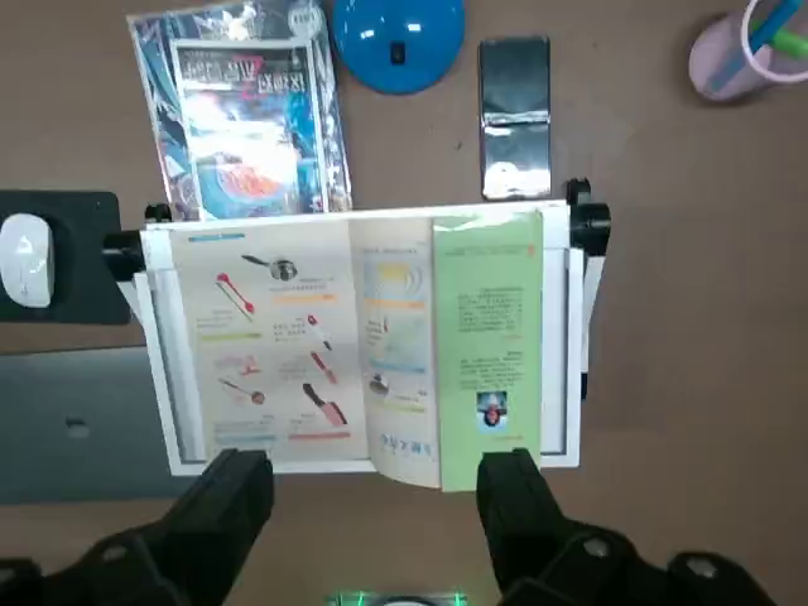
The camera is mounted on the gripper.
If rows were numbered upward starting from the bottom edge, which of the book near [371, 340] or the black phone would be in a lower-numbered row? The book
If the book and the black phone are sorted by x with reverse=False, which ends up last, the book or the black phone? The black phone
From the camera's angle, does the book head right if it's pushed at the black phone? Yes
